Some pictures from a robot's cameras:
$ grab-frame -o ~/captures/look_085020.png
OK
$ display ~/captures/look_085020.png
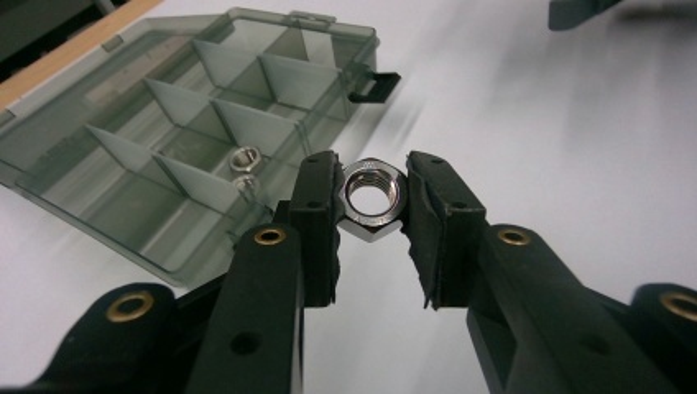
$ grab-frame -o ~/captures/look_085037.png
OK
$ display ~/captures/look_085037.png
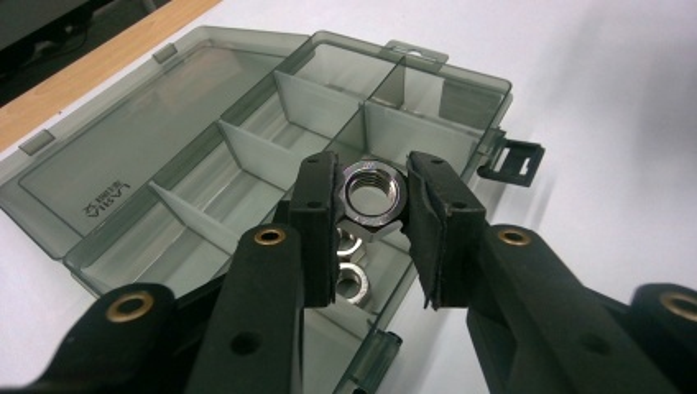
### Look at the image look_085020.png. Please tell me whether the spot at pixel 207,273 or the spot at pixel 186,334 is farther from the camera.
the spot at pixel 207,273

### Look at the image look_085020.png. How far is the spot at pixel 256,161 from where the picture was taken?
233 mm, roughly.

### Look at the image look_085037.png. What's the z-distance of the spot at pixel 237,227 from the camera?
Looks like 202 mm.

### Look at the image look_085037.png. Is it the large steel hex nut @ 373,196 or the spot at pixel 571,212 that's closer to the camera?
Looks like the large steel hex nut @ 373,196.

